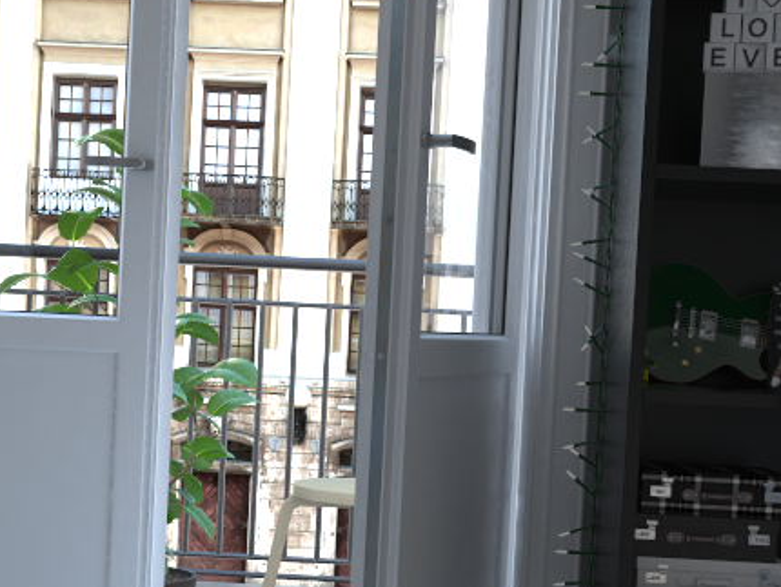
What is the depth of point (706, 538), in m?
2.33
